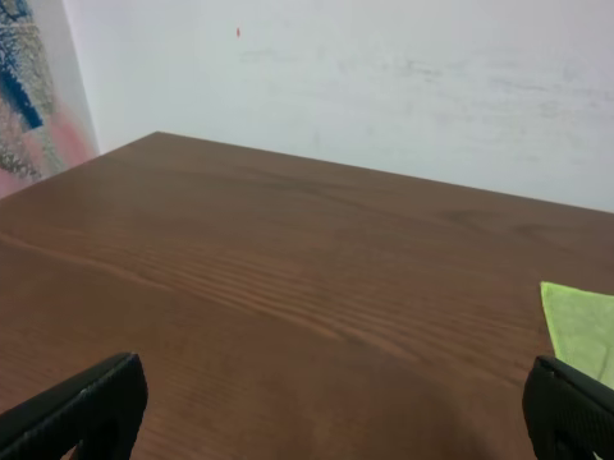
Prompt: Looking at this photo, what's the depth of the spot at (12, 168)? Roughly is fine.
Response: Roughly 73 cm from the viewpoint.

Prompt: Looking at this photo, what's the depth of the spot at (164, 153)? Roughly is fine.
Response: Roughly 67 cm from the viewpoint.

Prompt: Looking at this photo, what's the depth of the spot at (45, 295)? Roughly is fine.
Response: Roughly 38 cm from the viewpoint.

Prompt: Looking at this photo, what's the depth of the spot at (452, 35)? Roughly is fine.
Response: Roughly 54 cm from the viewpoint.

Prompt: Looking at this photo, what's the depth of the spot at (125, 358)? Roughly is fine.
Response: Roughly 9 cm from the viewpoint.

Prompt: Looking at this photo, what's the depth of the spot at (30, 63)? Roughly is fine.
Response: Roughly 72 cm from the viewpoint.

